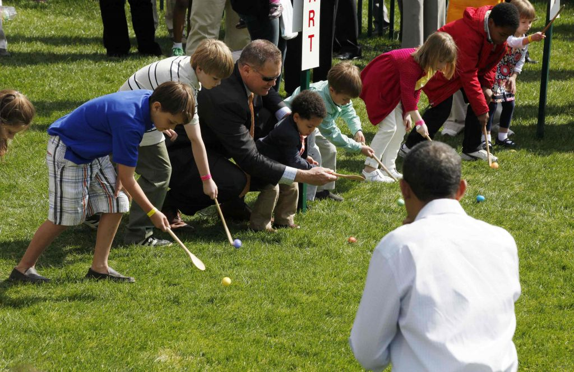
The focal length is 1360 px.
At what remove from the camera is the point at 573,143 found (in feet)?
49.1

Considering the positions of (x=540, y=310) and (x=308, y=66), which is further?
(x=308, y=66)

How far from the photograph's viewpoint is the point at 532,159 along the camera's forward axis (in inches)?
548

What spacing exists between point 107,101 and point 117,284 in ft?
4.09

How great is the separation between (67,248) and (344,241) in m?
2.04

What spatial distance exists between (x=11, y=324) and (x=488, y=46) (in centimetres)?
699

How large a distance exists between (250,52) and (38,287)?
2298 mm

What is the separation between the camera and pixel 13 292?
27.1ft

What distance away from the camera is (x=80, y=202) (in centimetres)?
830

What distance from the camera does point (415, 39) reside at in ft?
53.0

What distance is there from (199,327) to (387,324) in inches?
147

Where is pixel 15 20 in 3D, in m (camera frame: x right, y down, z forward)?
(-4.43, -2.70, 22.22)

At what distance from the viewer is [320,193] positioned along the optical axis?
1202 cm

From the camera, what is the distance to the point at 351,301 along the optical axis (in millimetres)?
8391

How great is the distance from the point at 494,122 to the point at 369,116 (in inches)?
127

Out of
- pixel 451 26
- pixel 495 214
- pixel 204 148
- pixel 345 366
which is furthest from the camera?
pixel 451 26

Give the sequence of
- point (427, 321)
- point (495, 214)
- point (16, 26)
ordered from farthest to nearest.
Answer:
point (16, 26)
point (495, 214)
point (427, 321)

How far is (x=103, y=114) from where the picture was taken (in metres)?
7.92

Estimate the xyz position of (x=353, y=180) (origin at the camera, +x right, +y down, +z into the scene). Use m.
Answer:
(0.63, -0.05, 12.98)

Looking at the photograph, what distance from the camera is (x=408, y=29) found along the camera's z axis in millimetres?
16234

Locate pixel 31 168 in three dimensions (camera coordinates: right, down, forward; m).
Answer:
(-2.34, -0.16, 12.52)

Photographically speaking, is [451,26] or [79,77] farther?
[79,77]

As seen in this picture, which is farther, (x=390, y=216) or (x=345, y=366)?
(x=390, y=216)
